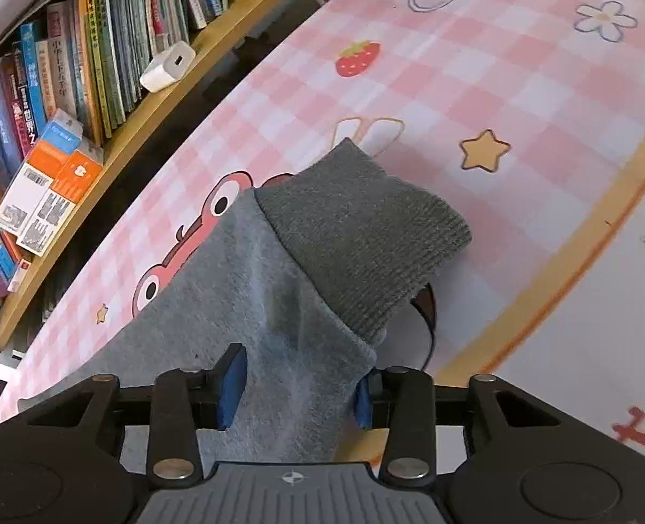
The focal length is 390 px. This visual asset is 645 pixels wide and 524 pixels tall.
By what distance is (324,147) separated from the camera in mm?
239

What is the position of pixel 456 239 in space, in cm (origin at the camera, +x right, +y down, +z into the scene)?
(5.1, -0.8, 14.5)

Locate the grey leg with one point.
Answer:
(281, 318)

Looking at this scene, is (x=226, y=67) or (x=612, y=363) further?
(x=226, y=67)

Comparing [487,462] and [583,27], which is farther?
[583,27]

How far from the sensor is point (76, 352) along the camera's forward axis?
12.85 inches

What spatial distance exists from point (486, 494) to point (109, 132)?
1.579ft

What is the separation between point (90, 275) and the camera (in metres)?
0.37

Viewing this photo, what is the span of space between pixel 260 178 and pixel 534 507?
24.9 centimetres

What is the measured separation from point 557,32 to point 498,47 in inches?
1.56

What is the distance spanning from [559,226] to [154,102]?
1.260 ft

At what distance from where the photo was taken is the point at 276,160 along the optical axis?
0.860ft

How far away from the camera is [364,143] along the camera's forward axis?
0.22 m

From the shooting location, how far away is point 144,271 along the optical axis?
305 millimetres

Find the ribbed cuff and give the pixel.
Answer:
(358, 227)

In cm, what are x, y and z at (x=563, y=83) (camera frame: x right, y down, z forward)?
(12.4, -8.9, 16.0)

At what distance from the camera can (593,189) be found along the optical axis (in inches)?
5.35

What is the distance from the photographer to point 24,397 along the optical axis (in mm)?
375

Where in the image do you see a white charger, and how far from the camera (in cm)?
(168,63), 33.3 cm

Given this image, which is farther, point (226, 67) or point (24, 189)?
point (226, 67)
